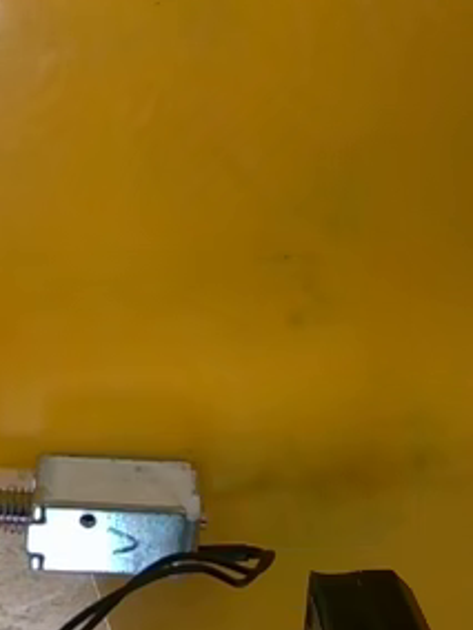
What depth would a depth sensor at the camera report for the surface at (285, 360) in meters? Roughly is fine. Tell me briefly.
In camera coordinates, the surface at (285, 360) has a depth of 0.12 metres.
What is the depth value of the surface at (252, 234) in meters? Roughly is fine. Tell me briefly.
Seen from the camera, the surface at (252, 234) lies at a depth of 0.11 metres.
Looking at this photo, what's the depth of the surface at (18, 309) in meters? Roughly is fine. Tell me briefly.
The surface at (18, 309) has a depth from the camera of 0.11 metres.
